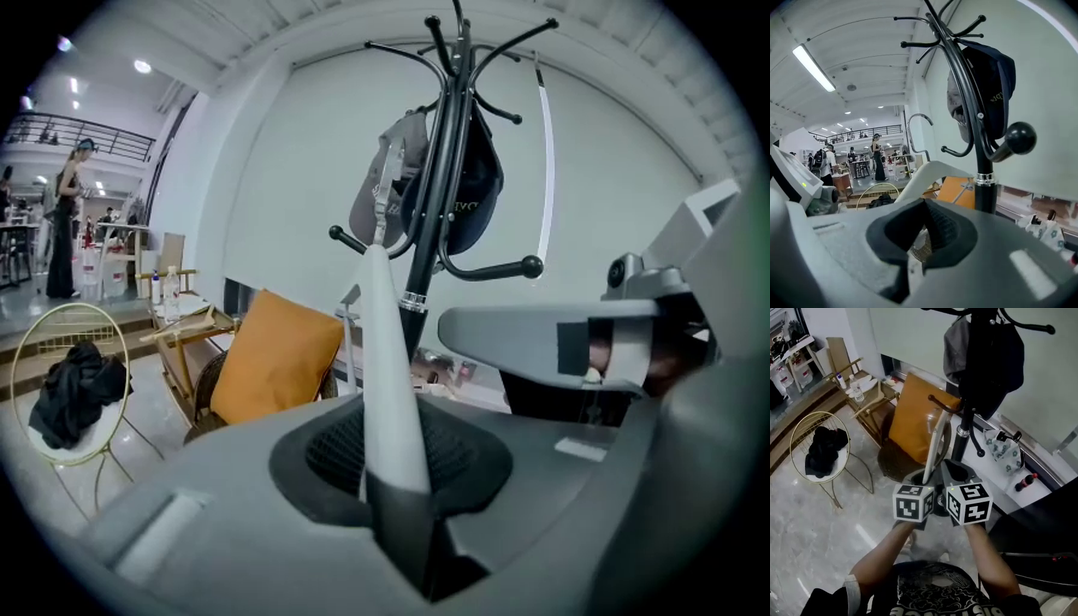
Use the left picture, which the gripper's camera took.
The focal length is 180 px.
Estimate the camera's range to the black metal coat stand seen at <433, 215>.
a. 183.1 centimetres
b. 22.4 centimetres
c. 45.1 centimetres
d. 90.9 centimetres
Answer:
b
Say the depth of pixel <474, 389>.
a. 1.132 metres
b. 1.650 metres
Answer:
a
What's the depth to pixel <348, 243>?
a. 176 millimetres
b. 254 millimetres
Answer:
b
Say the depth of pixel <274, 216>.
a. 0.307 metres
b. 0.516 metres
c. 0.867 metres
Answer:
c
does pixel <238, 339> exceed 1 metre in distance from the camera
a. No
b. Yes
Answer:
a
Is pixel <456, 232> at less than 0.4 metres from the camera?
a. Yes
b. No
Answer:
a
